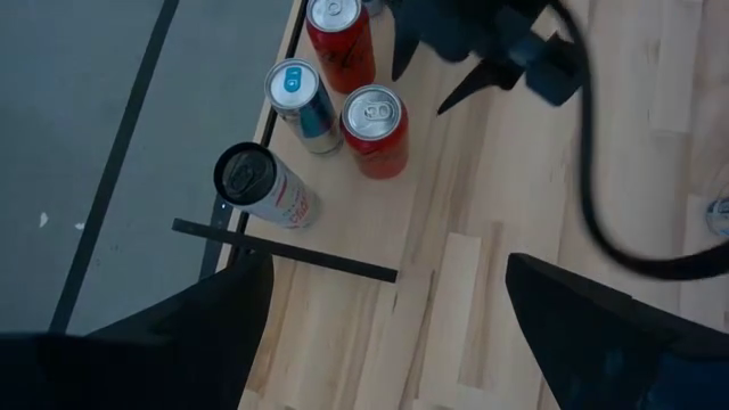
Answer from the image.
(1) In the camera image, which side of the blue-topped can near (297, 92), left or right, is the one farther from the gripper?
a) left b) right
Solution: a) left
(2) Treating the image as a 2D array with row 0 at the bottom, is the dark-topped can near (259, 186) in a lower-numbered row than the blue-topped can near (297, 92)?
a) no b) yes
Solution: b) yes
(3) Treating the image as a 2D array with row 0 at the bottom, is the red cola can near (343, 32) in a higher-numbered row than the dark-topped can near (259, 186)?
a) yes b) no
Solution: a) yes
